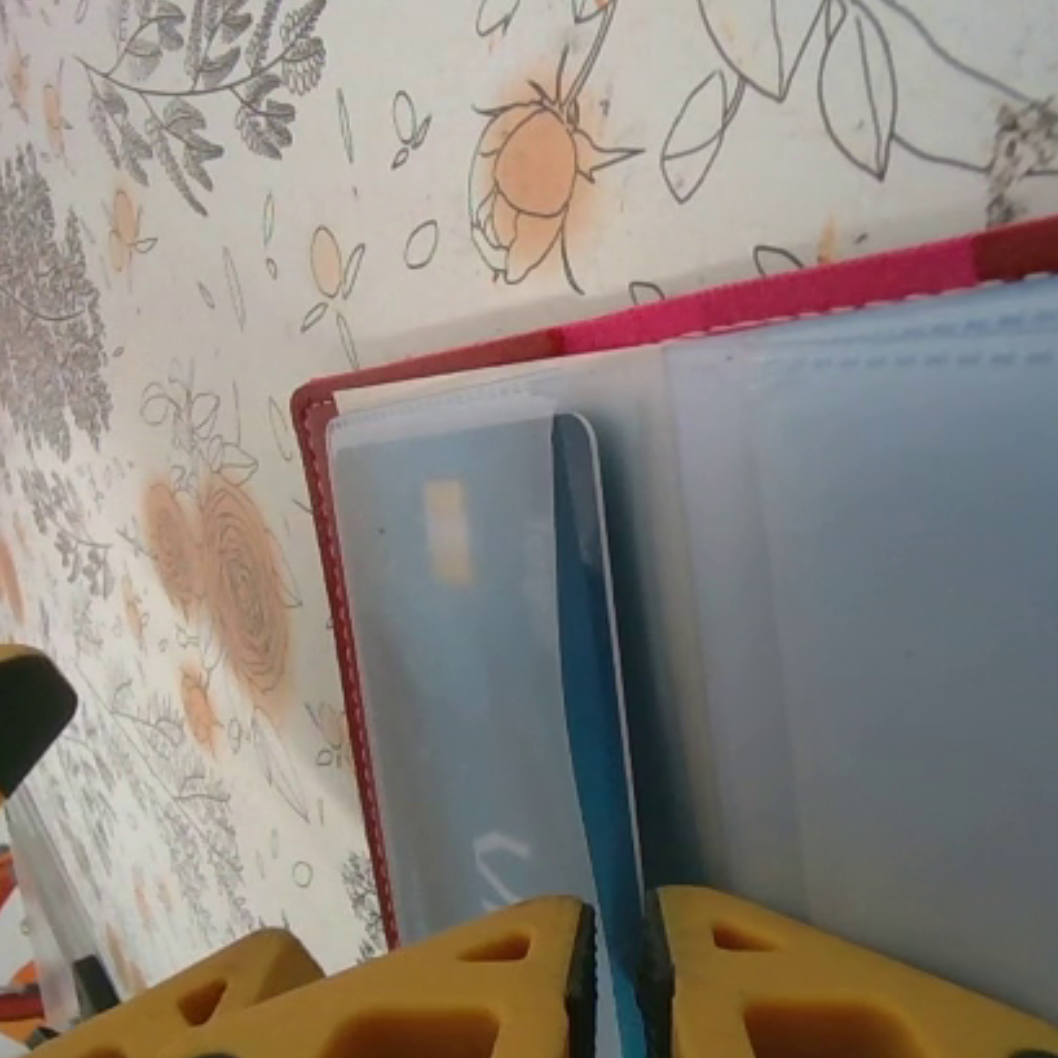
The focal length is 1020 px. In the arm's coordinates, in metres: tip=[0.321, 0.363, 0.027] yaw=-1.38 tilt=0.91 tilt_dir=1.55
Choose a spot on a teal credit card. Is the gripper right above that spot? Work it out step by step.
Teal credit card: at (591, 653)
Where the gripper would land: (652, 927)
Offset right in the image ≈ -0.009 m
Offset up in the image ≈ 0.025 m
Image right, in the arm's axes = (cos(yaw), sin(yaw)) = (cos(-1.38), sin(-1.38)) = (0.190, -0.982)
Image up, in the arm's axes = (-sin(yaw), cos(yaw)) = (0.982, 0.190)
Move = offset right × image right + offset up × image up = -0.009 × (0.190, -0.982) + 0.025 × (0.982, 0.190) = (0.023, 0.014) m
Goal = tip + move = (0.321, 0.363) + (0.023, 0.014) = (0.344, 0.377) m
Distance to move = √(0.023² + 0.014²) = 0.027 m
Lined up (within 0.02 m)? 0.027 ≥ 0.02, so no
